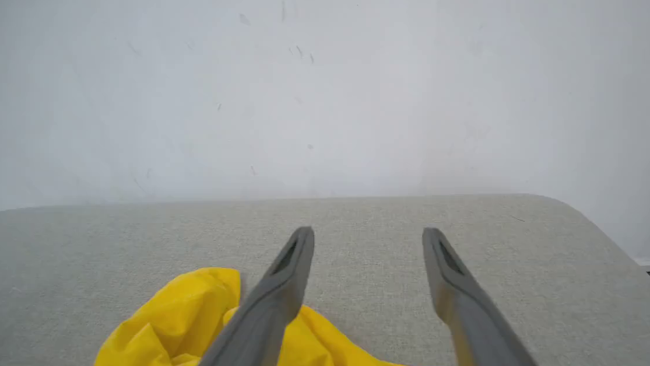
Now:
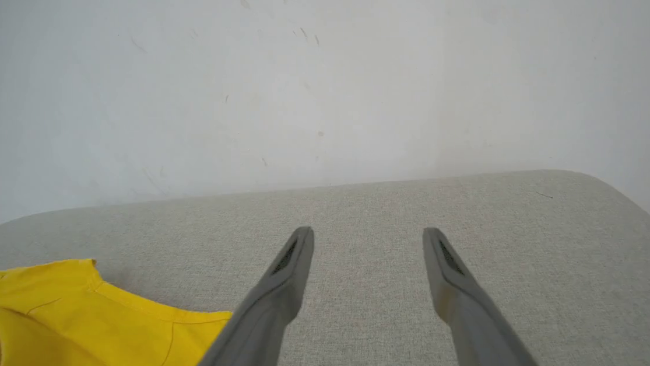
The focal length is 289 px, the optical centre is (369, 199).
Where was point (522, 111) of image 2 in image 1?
[502, 137]
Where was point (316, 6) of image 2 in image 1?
[313, 27]
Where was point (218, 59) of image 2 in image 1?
[214, 69]
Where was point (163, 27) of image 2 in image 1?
[161, 34]
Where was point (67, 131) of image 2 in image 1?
[54, 128]
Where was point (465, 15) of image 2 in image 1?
[452, 46]
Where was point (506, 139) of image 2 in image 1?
[486, 162]
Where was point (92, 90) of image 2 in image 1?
[84, 89]
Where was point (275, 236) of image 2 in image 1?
[260, 246]
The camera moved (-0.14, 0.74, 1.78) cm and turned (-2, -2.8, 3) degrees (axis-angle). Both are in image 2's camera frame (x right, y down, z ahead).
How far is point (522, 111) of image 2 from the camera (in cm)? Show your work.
In image 1: (502, 137)
Lens distortion: small
Without the rotation = (502, 137) rotated by (2, 2.8, -3) degrees = (517, 117)
Shift in y = 117 - 111 = 6 px, too small to triangulate
Depth by eye: about 50.7 cm
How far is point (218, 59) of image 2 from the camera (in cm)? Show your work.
In image 1: (214, 69)
Lens distortion: small
Without the rotation = (214, 69) rotated by (2, 2.8, -3) degrees = (223, 68)
Shift in y = 68 - 59 = 9 px, too small to triangulate
Depth by eye: about 47.1 cm
